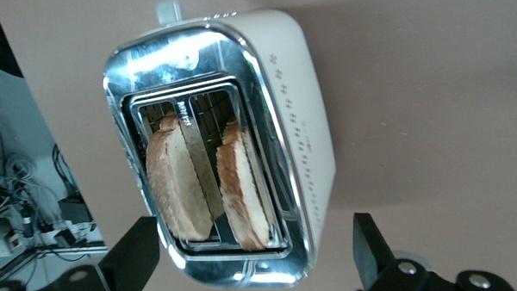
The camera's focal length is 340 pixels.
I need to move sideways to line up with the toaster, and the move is 3.7cm to the left.
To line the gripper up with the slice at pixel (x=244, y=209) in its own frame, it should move 1.6cm to the left and 3.1cm down.
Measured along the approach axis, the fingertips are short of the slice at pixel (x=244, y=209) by 8.5cm.
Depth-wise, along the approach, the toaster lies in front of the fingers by 9.5cm.
